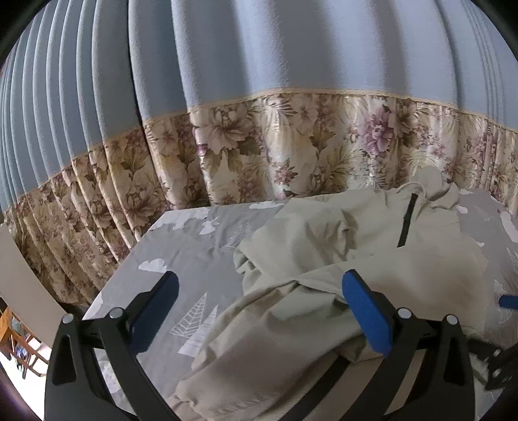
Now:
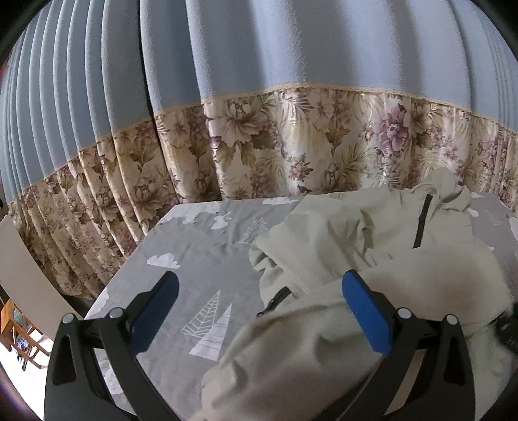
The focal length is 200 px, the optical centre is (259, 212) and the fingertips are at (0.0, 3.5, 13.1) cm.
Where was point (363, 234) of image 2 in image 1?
[344, 235]
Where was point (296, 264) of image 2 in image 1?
[273, 266]
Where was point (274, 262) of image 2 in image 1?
[253, 264]
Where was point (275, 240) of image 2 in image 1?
[256, 243]
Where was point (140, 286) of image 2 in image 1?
[132, 290]
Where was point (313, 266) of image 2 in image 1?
[289, 267]
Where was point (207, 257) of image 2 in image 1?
[196, 261]
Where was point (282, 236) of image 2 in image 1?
[263, 239]
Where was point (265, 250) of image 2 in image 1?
[246, 253]
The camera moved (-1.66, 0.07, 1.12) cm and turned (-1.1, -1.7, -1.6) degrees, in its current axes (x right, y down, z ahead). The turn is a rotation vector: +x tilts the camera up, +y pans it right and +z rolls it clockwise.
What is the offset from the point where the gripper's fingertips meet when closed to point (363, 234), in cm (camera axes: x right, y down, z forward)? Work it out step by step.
Match in image 1: (344, 235)
Lens distortion: too large to triangulate
Depth ≈ 25.1 cm
Right of the camera ≈ 14.5 cm
Down from the camera ≈ 3.1 cm
Offset = (right, down, depth) - fingertips = (14.5, 3.1, 25.1) - (0.0, 3.5, 13.1) = (14.5, -0.4, 12.0) cm
Between the fingers? no
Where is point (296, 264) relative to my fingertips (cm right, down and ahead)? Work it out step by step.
Match in image 1: (273, 266)
Lens distortion: small
With the camera's turn undone = (273, 266) rotated by (1.1, 1.7, 1.6) degrees = (277, 262)
Disparity in x = 277 - 296 = -19 px
Pixels from centre = 277 - 259 = 18 px
Depth = (focal length * move right - pixels from centre * move ahead) / disparity = (200 * (-1.66) - 18 * 1.12) / (-19) = (-332 - 20.16) / (-19) = -352.16 / (-19) = 18.5 cm
Right of the camera ≈ 3.6 cm
Down from the camera ≈ 5.0 cm
Offset = (right, down, depth) - fingertips = (3.6, 5.0, 18.5) - (0.0, 3.5, 13.1) = (3.6, 1.5, 5.4) cm
Between the fingers? no
